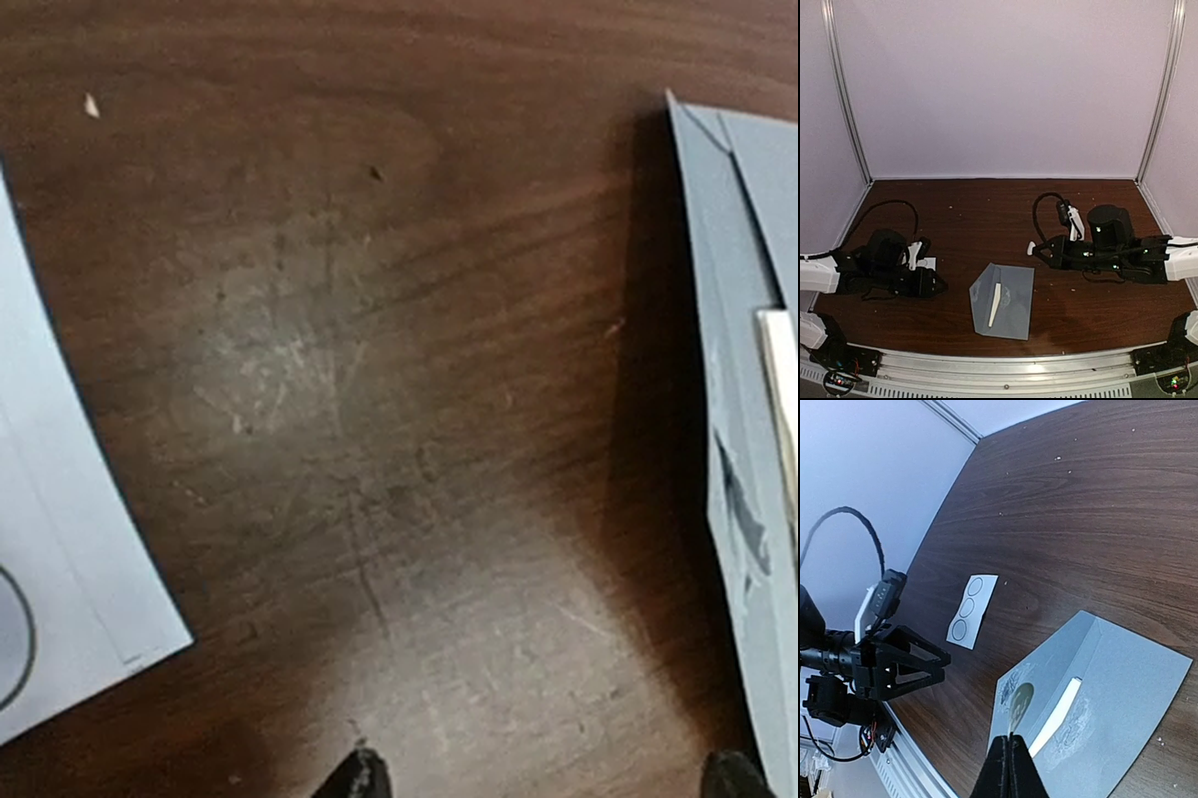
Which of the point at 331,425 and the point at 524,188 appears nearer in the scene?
the point at 331,425

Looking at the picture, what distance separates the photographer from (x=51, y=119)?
13.1cm

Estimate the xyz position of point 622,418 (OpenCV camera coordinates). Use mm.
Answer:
(54, 5, 172)

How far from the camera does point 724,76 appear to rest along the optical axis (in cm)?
20.6

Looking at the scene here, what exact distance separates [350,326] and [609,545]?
0.079 meters

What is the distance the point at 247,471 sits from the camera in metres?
0.139

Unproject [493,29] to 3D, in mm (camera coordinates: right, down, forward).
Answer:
(21, -95, 173)

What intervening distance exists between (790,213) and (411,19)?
13.1cm

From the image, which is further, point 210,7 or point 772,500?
point 772,500

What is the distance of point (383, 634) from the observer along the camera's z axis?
5.66 inches

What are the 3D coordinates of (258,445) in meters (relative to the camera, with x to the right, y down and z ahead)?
(-0.027, 0.009, 0.140)

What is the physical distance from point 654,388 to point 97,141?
0.140m

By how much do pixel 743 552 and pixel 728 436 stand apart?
2.8 centimetres

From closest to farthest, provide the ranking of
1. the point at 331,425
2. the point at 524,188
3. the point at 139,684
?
the point at 139,684, the point at 331,425, the point at 524,188

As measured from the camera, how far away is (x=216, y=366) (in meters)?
0.139

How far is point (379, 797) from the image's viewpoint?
0.292 ft

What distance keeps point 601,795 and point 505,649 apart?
0.048m

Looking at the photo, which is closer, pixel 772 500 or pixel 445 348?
pixel 445 348

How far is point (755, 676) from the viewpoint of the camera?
0.578 feet

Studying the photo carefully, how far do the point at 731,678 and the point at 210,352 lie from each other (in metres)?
0.155

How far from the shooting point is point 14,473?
121 mm

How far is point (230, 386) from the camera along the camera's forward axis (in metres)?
0.139

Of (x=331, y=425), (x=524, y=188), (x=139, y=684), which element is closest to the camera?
(x=139, y=684)
